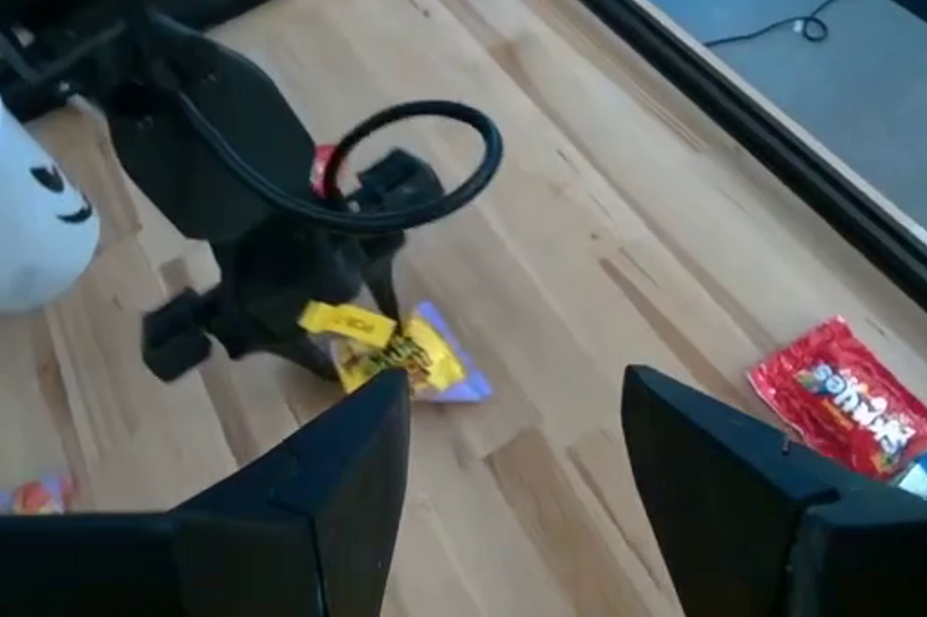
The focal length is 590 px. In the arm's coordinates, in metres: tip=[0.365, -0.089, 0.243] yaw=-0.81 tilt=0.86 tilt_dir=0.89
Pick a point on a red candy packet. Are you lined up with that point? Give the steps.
Red candy packet: pixel (824, 381)
Spot straight below the gripper: (554, 534)
Error right in the image ≈ 0.158 m
Error up in the image ≈ 0.079 m
Image right, in the arm's axes = (cos(yaw), sin(yaw)) = (cos(-0.81), sin(-0.81)) = (0.689, -0.724)
Image up, in the arm's axes = (-sin(yaw), cos(yaw)) = (0.724, 0.689)
Move = error right × image right + error up × image up = 0.158 × (0.689, -0.724) + 0.079 × (0.724, 0.689) = (0.166, -0.060) m
New position = tip + move = (0.365, -0.089) + (0.166, -0.060) = (0.531, -0.149) m
Distance to move = √(0.166² + (-0.060)²) = 0.177 m
Lined up (within 0.02 m)? 0.177 ≥ 0.02, so no
